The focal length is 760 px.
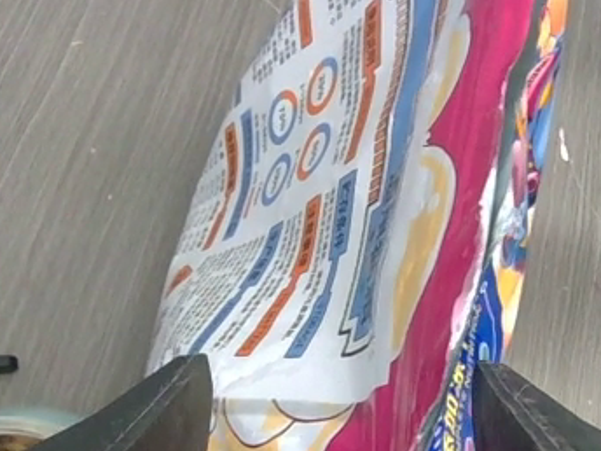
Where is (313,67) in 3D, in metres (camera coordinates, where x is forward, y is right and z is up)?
(0.323, 0.006, 0.066)

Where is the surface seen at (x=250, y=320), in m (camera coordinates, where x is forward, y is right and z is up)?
(0.266, -0.017, -0.034)

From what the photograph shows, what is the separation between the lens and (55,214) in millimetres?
485

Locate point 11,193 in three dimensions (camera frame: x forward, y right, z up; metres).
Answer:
(0.489, -0.181, 0.019)

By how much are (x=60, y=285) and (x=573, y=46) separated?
1.353 feet

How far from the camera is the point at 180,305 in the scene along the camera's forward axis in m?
0.33

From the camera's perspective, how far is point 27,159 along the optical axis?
500 millimetres

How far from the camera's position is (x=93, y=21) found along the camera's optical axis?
550mm

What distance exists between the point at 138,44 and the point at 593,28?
346 mm

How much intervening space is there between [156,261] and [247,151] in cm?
13.6

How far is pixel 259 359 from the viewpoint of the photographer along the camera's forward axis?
0.789ft

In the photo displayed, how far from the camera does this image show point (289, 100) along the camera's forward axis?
1.119 feet

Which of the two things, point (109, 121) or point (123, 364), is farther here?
point (109, 121)

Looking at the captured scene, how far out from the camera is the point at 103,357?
1.474 feet

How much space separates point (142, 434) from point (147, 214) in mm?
398

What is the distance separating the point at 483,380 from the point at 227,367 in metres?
0.13

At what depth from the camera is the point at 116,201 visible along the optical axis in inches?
19.39

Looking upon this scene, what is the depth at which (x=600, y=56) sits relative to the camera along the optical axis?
57.9 centimetres

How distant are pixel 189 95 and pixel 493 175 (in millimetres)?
399
